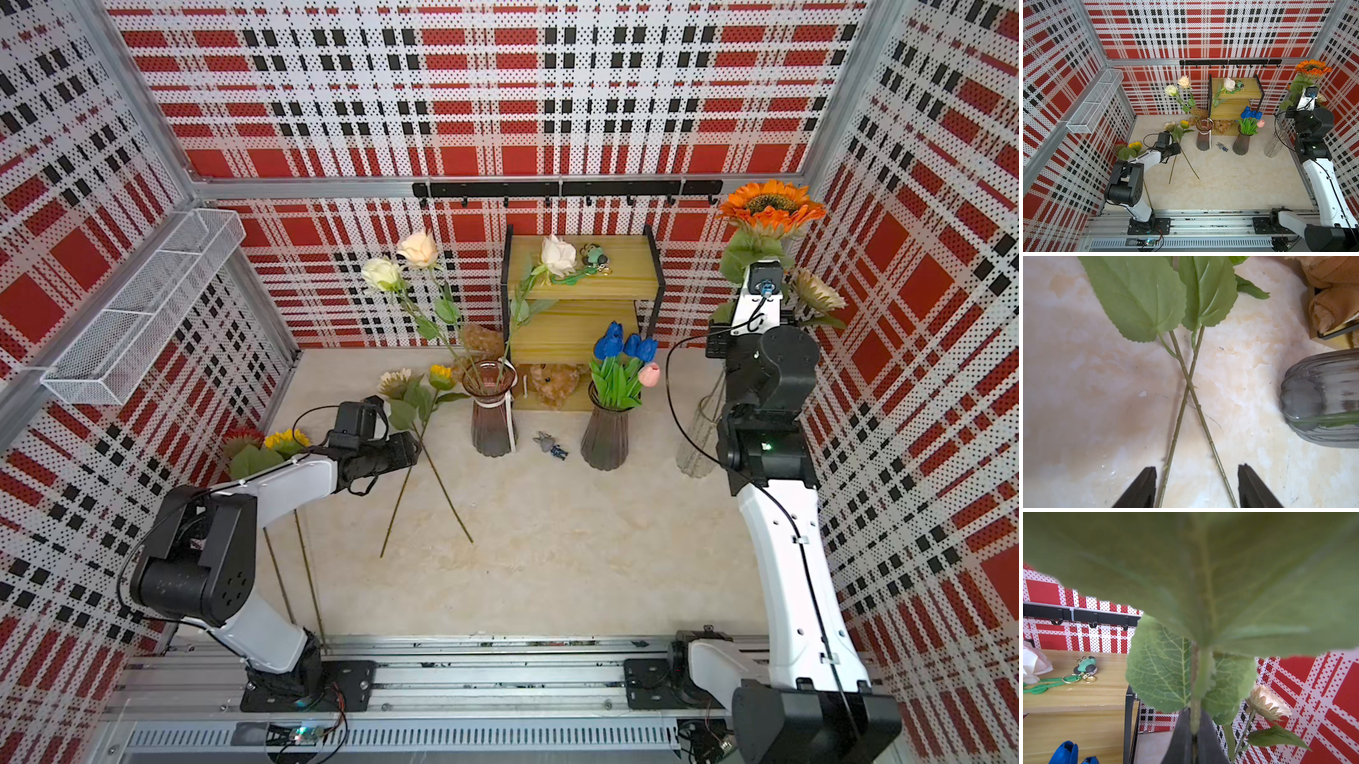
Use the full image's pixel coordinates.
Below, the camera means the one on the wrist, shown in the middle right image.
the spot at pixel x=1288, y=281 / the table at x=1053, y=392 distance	32.3 cm
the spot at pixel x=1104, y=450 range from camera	13.0 cm
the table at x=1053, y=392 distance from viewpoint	12.6 cm
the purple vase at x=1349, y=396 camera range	13.4 cm
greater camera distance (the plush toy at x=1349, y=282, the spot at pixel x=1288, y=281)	the spot at pixel x=1288, y=281
